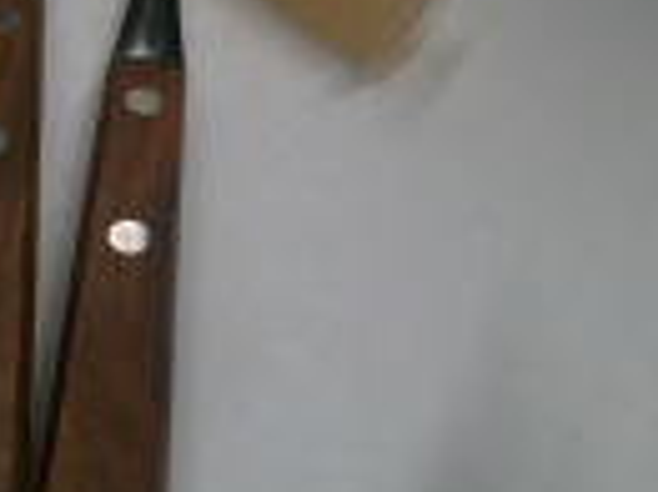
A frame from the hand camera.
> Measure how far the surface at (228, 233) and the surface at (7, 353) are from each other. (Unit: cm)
4.5 cm
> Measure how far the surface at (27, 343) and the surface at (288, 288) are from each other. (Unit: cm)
4.3 cm
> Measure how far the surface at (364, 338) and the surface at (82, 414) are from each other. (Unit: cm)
4.6 cm
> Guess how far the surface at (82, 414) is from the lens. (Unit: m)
0.131 m
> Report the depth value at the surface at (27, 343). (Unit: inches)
5.3 in
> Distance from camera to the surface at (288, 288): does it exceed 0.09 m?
yes
